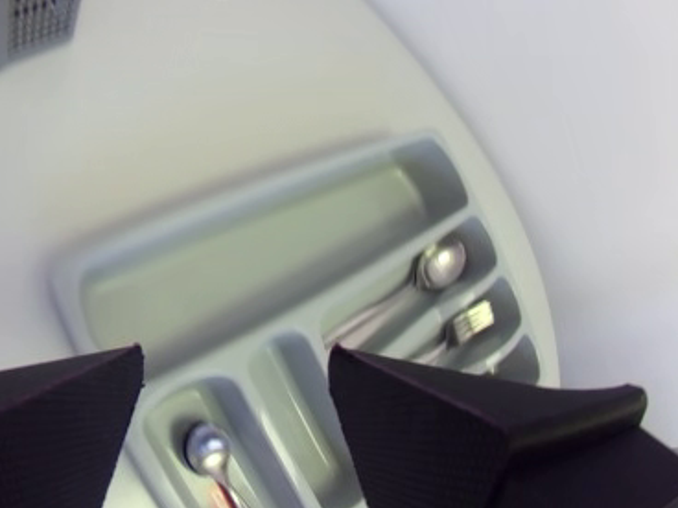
Input: How far does the point at (575, 168) lie from the point of view of this shot (m)?
Output: It's roughly 0.525 meters from the lens.
Input: From the camera's point of view, is the point at (269, 387) more than 0.15 meters away? Yes or no?
Output: Yes.
Input: I wonder if the point at (354, 334) is further away from the camera than the point at (107, 127). Yes or no?
Output: Yes.
Input: What's farther from the viewpoint: the point at (365, 442) or the point at (39, 78)?
Output: It's the point at (39, 78).
Input: Tell me how far it is between the point at (269, 387) and the point at (507, 221). (Unit: m)
Output: It comes to 0.425 meters.
Input: Guess how far the point at (507, 221) is from the lens. (Unit: m)
Output: The camera is 0.551 meters from the point at (507, 221).
Input: Estimate the distance that separates the point at (39, 78) and the point at (365, 442). (Unit: m)
Output: 0.312 meters or so.
